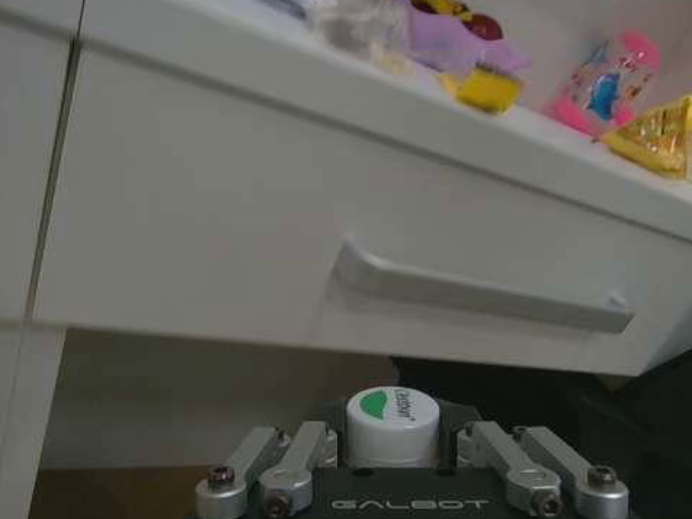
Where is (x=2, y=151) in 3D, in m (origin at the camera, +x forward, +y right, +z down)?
(0.223, -0.132, -0.041)

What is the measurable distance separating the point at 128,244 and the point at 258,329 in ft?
0.268

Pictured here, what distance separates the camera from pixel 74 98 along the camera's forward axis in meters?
0.223

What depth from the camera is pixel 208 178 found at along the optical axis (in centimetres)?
25.5

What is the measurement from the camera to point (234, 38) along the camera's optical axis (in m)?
0.228

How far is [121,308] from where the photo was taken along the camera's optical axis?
0.272 m

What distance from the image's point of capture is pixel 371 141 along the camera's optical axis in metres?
0.276

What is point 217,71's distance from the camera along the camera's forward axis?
9.13 inches

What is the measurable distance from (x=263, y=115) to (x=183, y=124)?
3.4 centimetres

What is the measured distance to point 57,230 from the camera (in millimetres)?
245

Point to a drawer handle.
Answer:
[481, 291]

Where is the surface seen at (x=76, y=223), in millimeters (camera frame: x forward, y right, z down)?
(245, -115, -15)

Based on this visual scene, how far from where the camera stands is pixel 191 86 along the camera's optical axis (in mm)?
235

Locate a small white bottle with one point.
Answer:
(394, 420)

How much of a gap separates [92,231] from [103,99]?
5.8 cm

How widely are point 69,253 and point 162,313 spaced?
51 mm
